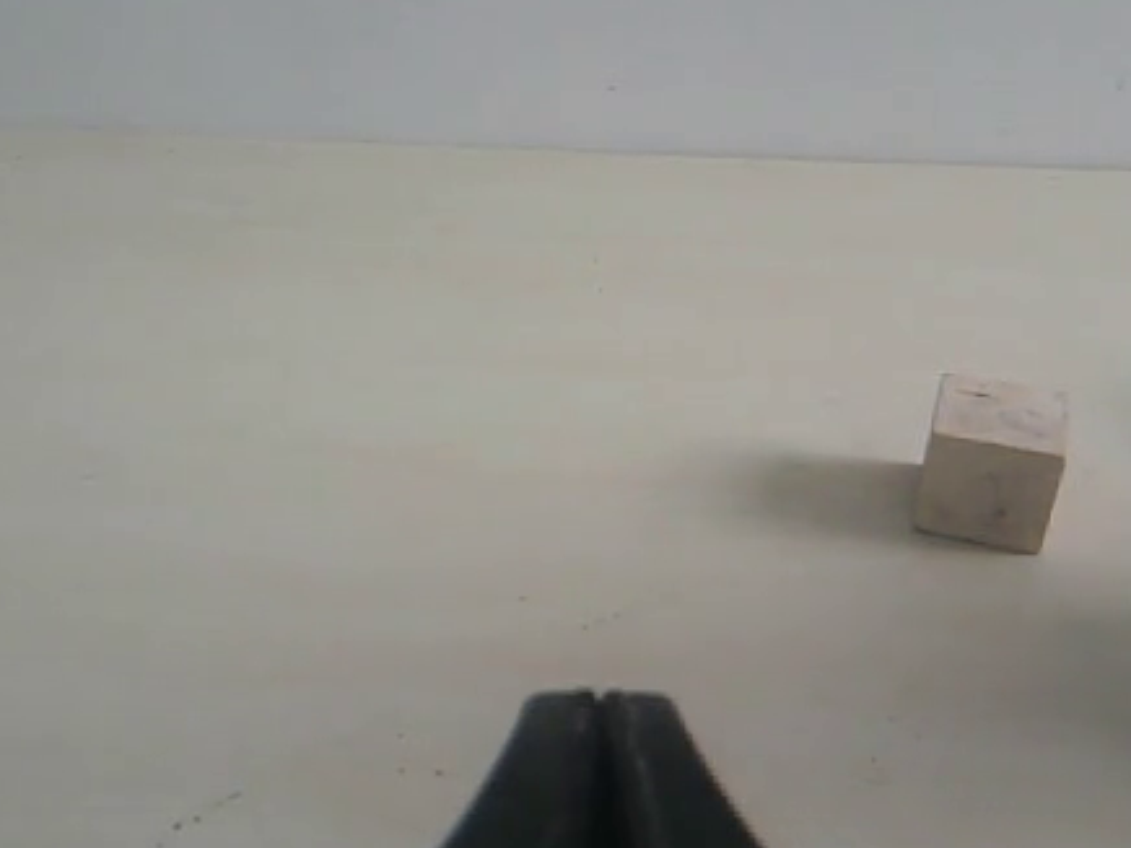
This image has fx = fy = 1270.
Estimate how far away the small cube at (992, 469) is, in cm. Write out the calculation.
Real span ≈ 5.1 cm
Endpoints: (978, 541), (1010, 386)
Apparent span = sqrt((1010 - 978)^2 + (541 - 386)^2) = 158 px
Distance = focal length * real span / apparent span = 1270 * 5.1 / 158 = 41.0 cm
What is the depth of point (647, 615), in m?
0.38
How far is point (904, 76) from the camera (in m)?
0.64
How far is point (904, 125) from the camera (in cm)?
65.3
